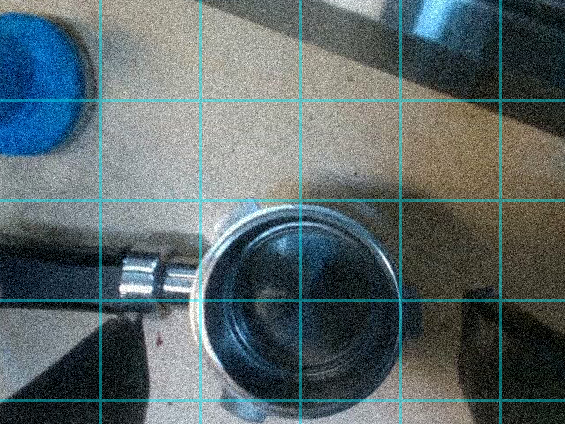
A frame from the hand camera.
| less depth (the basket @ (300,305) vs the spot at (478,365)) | the spot at (478,365) |
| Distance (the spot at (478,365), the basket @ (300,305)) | 7.1 cm |
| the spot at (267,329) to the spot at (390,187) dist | 6.1 cm |
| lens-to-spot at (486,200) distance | 17.1 cm |
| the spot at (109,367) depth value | 8.9 cm |
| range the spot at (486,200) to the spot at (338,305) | 5.7 cm |
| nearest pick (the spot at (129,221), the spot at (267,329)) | the spot at (267,329) |
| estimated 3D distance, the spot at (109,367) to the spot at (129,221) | 11.6 cm |
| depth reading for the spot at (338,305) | 16.6 cm |
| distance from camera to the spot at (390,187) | 17.7 cm |
